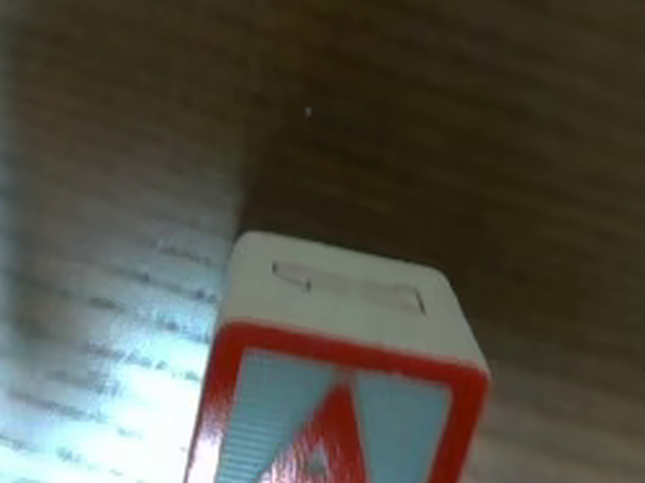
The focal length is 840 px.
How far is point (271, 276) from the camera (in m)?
0.097
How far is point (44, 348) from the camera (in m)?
0.118
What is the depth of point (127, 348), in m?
0.119
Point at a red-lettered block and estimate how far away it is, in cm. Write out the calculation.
Pixel: (345, 371)
Endpoints: (205, 386), (468, 445)
Size in pixels = √((468 - 205)² + (445 - 386)²) = 270 px
Physical size ≈ 2.9 cm
Depth = focal length · physical size / size in pixels = 840 · 2.9 / 270 = 9.0 cm
